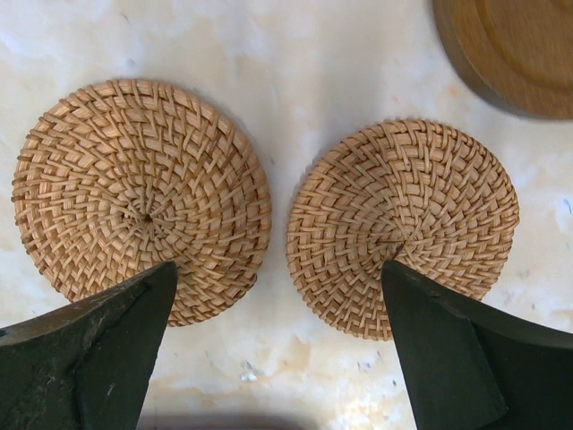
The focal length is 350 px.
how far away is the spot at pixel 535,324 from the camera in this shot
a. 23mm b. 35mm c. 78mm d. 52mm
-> c. 78mm
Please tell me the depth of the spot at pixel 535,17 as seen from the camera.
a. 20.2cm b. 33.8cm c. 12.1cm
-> c. 12.1cm
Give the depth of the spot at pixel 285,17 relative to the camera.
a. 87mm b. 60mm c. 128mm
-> c. 128mm
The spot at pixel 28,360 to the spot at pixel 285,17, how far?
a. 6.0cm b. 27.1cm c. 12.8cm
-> c. 12.8cm
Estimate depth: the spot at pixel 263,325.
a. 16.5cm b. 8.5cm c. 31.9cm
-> a. 16.5cm
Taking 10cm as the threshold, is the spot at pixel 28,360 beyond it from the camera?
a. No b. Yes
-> a. No
